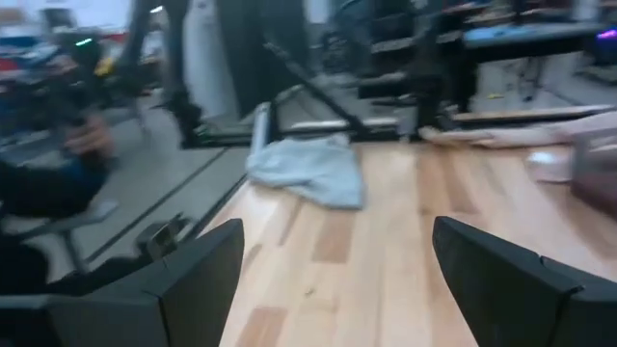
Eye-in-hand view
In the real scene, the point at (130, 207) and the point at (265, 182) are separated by 227.9 centimeters, point to point.
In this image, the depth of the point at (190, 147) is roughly 84.4 centimeters.
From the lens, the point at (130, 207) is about 242.6 centimeters away.
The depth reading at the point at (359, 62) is 40.8 centimeters.
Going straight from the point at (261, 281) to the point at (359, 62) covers 30.1 centimeters.
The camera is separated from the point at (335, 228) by 44.0 centimeters.
